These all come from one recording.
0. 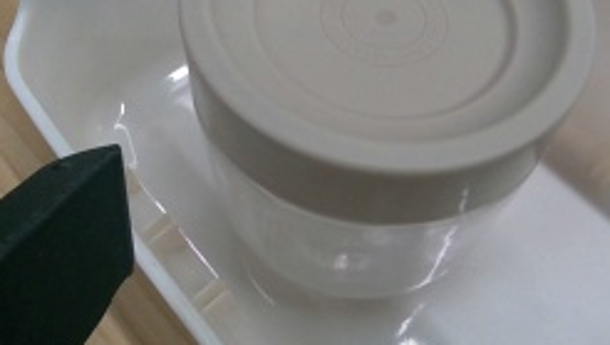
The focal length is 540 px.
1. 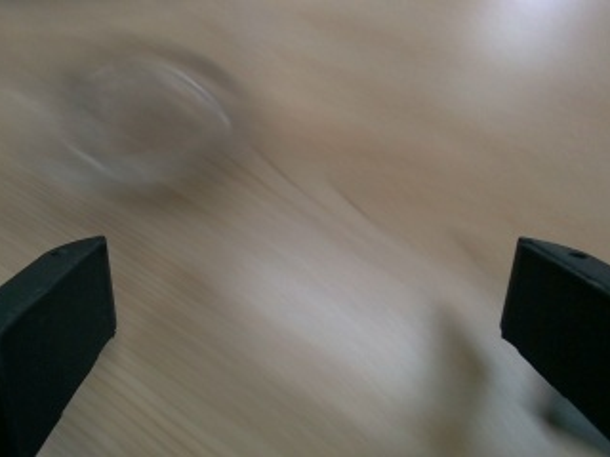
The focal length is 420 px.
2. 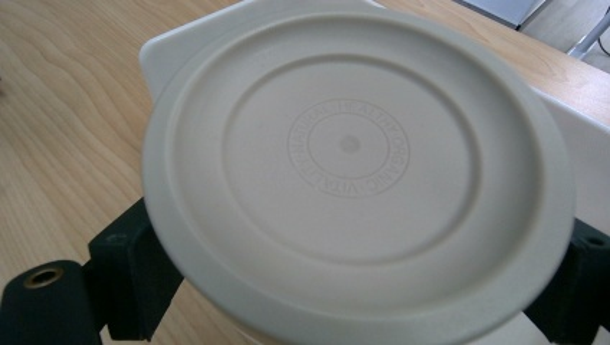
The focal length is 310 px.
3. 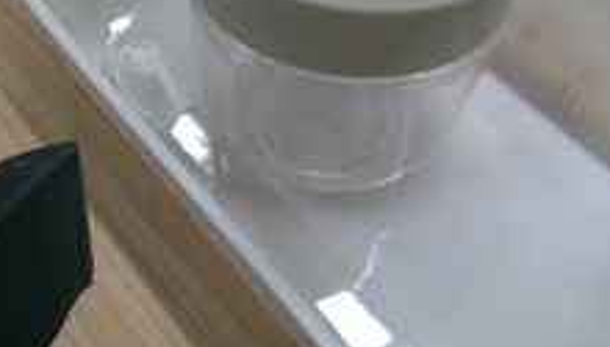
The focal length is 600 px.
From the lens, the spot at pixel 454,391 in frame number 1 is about 10.9 cm away.
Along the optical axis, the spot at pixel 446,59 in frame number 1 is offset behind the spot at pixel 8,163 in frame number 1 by 4.1 cm.
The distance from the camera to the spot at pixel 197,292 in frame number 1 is 11.5 cm.
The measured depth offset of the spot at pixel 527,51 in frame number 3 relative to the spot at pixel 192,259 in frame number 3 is 3.0 cm.
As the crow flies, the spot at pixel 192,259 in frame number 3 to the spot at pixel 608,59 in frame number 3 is 14.3 cm.
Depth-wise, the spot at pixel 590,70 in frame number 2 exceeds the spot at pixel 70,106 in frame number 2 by 8.0 cm.
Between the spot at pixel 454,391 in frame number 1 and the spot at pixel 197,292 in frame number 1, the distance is 7.3 cm.
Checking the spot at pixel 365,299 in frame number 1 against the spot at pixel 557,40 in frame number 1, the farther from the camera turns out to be the spot at pixel 557,40 in frame number 1.
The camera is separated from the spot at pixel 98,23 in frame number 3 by 21.3 cm.
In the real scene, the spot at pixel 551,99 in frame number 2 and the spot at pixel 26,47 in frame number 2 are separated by 39.6 cm, point to point.
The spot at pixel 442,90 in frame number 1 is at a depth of 16.3 cm.
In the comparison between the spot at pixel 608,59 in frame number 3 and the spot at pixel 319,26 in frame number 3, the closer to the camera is the spot at pixel 319,26 in frame number 3.
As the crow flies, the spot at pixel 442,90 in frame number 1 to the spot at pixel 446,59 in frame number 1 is 1.8 cm.
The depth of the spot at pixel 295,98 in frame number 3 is 13.8 cm.
